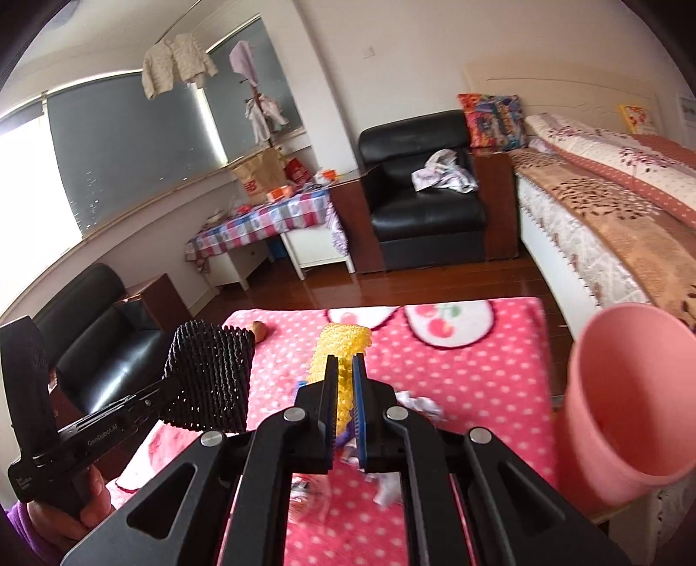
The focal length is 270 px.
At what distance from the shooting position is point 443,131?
1.309 metres

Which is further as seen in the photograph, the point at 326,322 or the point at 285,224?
the point at 285,224

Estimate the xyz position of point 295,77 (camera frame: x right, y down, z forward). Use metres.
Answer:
(-0.361, -1.551, 1.414)

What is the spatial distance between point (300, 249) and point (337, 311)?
4.169 feet

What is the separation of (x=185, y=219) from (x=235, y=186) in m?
0.677

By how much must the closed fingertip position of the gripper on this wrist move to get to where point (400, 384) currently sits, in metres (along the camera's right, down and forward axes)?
(0.058, 0.059, 0.146)

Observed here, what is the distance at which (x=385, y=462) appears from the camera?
0.064m

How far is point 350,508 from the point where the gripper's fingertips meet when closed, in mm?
151

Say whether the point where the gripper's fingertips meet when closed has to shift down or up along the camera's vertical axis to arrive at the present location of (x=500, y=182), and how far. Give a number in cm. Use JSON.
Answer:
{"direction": "up", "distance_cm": 53.9}

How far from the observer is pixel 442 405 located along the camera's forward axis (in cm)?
23.6

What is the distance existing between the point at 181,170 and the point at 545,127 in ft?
8.200

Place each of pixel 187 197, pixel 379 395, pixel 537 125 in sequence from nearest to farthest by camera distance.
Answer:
pixel 379 395 < pixel 537 125 < pixel 187 197

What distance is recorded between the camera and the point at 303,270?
173.7 centimetres

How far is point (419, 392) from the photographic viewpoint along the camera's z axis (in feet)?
0.850

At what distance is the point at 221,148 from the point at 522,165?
2.397 m

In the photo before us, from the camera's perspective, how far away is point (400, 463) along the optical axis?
64 mm

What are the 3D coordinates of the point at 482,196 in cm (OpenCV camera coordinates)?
(61.4, -44.6, 103.3)

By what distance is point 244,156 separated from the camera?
2007 mm

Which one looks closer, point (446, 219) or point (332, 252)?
point (446, 219)

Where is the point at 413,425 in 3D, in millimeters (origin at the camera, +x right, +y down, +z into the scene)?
(19, 38, 70)

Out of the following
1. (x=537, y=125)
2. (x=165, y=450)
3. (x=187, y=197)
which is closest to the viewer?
(x=165, y=450)

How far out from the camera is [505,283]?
105.1 centimetres

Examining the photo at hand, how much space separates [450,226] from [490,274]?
297mm

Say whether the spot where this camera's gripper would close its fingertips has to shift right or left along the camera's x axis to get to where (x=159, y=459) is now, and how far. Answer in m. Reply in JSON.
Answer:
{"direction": "left", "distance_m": 0.259}

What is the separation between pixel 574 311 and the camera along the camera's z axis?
0.583 metres

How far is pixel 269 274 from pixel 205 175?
106.2cm

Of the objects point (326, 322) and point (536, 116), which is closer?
point (326, 322)
